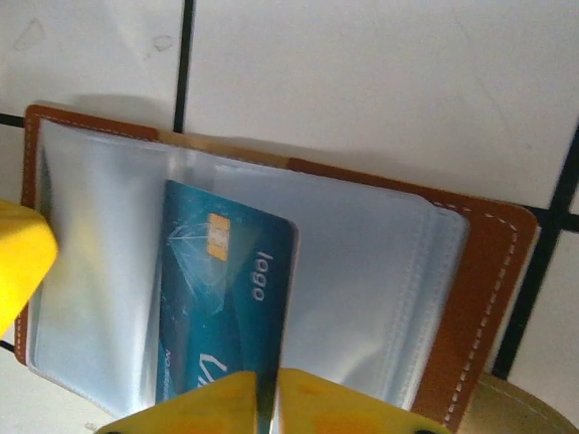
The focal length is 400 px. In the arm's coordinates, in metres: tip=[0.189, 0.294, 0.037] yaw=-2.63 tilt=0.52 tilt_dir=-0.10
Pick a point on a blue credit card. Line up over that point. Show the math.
Blue credit card: pixel (222, 282)
Going straight down, the gripper lands at: (291, 360)
Offset right in the image ≈ -0.014 m
Offset up in the image ≈ 0.024 m
Image right, in the arm's axes = (cos(yaw), sin(yaw)) = (cos(-2.63), sin(-2.63)) = (-0.872, -0.490)
Image up, in the arm's axes = (-sin(yaw), cos(yaw)) = (0.490, -0.872)
Move = offset right × image right + offset up × image up = -0.014 × (-0.872, -0.490) + 0.024 × (0.490, -0.872) = (0.024, -0.014) m
New position = tip + move = (0.189, 0.294) + (0.024, -0.014) = (0.213, 0.280) m
Distance to move = √(0.024² + (-0.014)²) = 0.028 m
Lined up before moving (within 0.02 m)? 0.028 ≥ 0.02, so no
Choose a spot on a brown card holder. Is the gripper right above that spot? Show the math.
Brown card holder: pixel (484, 291)
Going straight down, the gripper lands at: (291, 360)
Offset right in the image ≈ 0.045 m
Offset up in the image ≈ 0.024 m
Image right, in the arm's axes = (cos(yaw), sin(yaw)) = (cos(-2.63), sin(-2.63)) = (-0.872, -0.490)
Image up, in the arm's axes = (-sin(yaw), cos(yaw)) = (0.490, -0.872)
Move = offset right × image right + offset up × image up = 0.045 × (-0.872, -0.490) + 0.024 × (0.490, -0.872) = (-0.027, -0.043) m
New position = tip + move = (0.189, 0.294) + (-0.027, -0.043) = (0.162, 0.251) m
Distance to move = √((-0.027)² + (-0.043)²) = 0.051 m
Lined up (within 0.02 m)? 0.051 ≥ 0.02, so no
